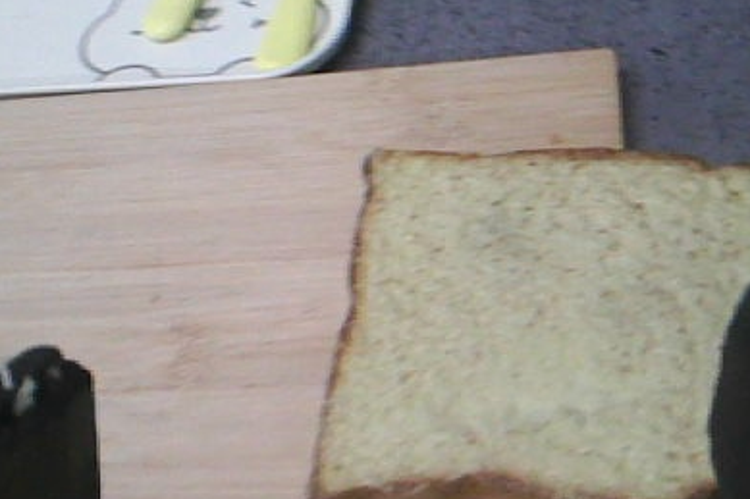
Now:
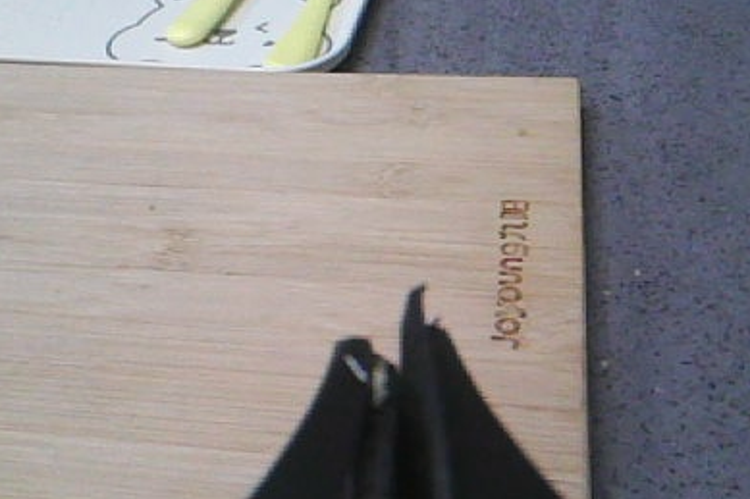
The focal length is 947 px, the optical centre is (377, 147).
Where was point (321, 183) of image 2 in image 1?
[335, 242]
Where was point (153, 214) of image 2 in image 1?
[157, 306]
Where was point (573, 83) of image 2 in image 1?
[607, 55]
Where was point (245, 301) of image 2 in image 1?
[270, 422]
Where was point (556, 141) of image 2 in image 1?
[596, 149]
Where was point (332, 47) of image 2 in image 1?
[329, 23]
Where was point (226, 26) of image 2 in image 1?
[208, 2]
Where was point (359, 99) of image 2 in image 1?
[366, 109]
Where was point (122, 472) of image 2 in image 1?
out of view
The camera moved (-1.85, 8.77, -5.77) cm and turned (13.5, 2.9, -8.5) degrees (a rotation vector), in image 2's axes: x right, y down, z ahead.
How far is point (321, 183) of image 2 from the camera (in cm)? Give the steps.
Same point in image 1: (335, 242)
Lens distortion: small
Corrected for the turn = (335, 242) rotated by (-13.5, -2.9, 8.5) degrees = (252, 466)
Disparity in y = 466 - 183 = 283 px
Pixels from centre = 466 - 147 = 319 px
Depth = (focal length × move down - pixels from centre × move ahead) / disparity = (947 × 8.77 - 319 × (-5.77)) / 283 = (8305.19 - (-1840.63)) / 283 = 10145.82 / 283 = 35.9 cm
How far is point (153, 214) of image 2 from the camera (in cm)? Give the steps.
Same point in image 1: (157, 306)
Lens distortion: small
Corrected for the turn = (157, 306) rotated by (-13.5, -2.9, 8.5) degrees = (49, 511)
Disparity in y = 511 - 214 = 297 px
Pixels from centre = 511 - 147 = 364 px
Depth = (focal length × move down - pixels from centre × move ahead) / disparity = (947 × 8.77 - 364 × (-5.77)) / 297 = (8305.19 - (-2100.28)) / 297 = 10405.47 / 297 = 35.0 cm
